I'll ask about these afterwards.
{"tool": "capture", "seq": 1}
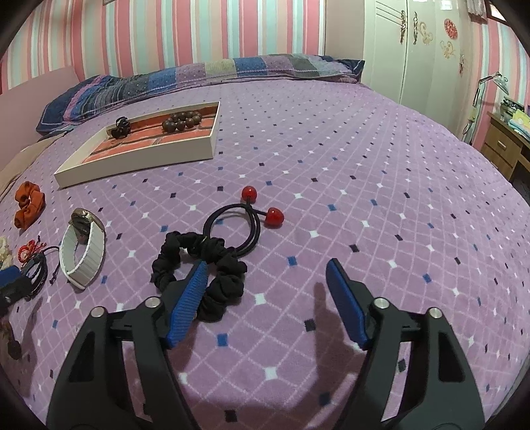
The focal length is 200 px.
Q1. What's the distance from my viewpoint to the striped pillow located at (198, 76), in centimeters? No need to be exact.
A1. The camera is 87 centimeters from the striped pillow located at (198, 76).

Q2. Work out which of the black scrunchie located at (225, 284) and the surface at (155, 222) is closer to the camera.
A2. The black scrunchie located at (225, 284), I think.

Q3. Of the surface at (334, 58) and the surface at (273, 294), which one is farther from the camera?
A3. My answer is the surface at (334, 58).

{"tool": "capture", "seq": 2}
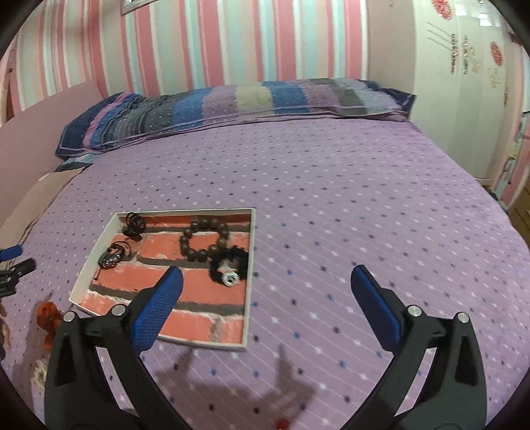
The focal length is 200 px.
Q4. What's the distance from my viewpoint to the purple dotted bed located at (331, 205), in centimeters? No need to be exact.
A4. It's roughly 42 centimeters from the lens.

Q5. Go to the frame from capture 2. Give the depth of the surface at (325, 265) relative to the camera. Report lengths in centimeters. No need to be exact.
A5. Somewhere near 31 centimeters.

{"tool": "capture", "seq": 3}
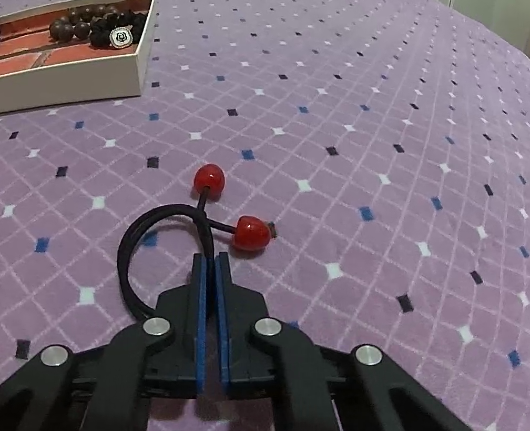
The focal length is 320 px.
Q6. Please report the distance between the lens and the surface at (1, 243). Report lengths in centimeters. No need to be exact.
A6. About 12 centimeters from the camera.

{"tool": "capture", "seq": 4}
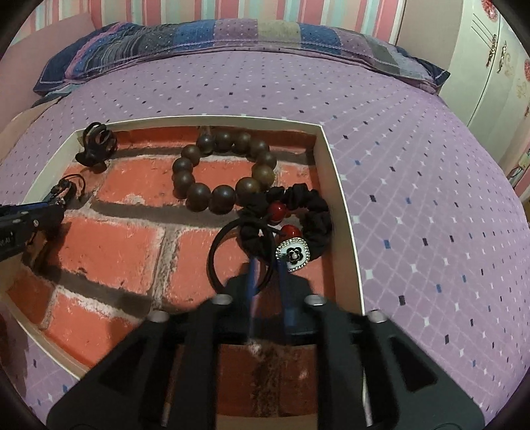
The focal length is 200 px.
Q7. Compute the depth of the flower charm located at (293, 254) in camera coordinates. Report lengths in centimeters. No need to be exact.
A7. I'd estimate 13 centimeters.

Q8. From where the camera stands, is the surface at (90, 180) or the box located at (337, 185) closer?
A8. The box located at (337, 185) is nearer.

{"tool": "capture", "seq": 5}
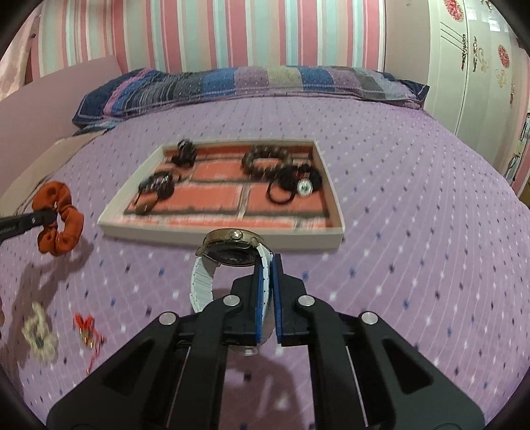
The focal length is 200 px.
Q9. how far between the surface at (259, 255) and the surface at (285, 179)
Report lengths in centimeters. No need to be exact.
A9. 21 centimeters or so.

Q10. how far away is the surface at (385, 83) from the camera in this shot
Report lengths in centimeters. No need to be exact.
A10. It's about 91 centimeters away.

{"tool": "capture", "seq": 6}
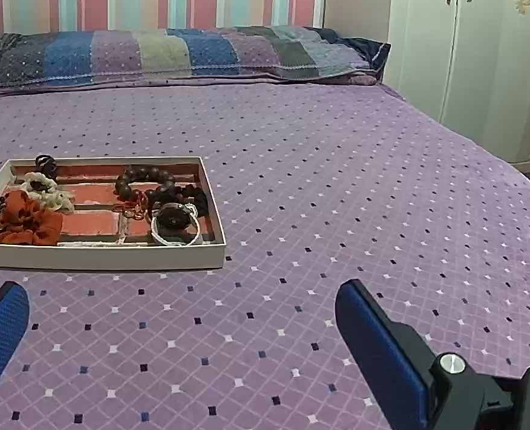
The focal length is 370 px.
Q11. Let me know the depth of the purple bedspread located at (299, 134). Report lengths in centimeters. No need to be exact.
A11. Estimated at 84 centimeters.

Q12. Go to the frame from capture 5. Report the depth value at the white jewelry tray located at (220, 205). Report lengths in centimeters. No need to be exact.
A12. The camera is 29 centimeters from the white jewelry tray located at (220, 205).

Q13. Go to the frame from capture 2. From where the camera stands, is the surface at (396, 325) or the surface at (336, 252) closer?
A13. Looks like the surface at (396, 325).

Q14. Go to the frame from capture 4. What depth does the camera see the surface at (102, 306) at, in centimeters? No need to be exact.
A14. Somewhere near 10 centimeters.

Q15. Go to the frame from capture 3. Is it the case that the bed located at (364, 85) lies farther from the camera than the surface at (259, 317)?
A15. Yes

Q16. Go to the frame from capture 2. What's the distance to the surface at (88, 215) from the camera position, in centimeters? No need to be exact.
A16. 45 centimeters, roughly.

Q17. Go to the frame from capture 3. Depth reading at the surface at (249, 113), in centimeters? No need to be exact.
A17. It's about 21 centimeters away.

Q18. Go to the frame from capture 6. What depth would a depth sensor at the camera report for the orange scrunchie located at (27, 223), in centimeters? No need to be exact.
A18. Approximately 39 centimeters.

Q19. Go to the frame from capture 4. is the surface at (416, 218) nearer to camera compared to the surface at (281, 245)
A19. No

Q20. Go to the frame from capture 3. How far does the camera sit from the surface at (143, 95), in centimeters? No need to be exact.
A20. 22 centimeters from the camera.

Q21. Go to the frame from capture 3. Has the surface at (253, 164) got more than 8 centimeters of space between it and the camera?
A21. Yes

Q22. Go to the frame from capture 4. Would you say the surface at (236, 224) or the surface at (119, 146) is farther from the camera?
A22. My answer is the surface at (119, 146).

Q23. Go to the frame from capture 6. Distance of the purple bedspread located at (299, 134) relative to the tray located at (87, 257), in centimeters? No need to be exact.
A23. 59 centimeters or so.

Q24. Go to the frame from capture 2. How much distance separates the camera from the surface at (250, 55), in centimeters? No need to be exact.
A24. The camera is 117 centimeters from the surface at (250, 55).

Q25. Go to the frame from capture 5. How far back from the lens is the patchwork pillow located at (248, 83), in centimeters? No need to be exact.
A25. 85 centimeters, roughly.

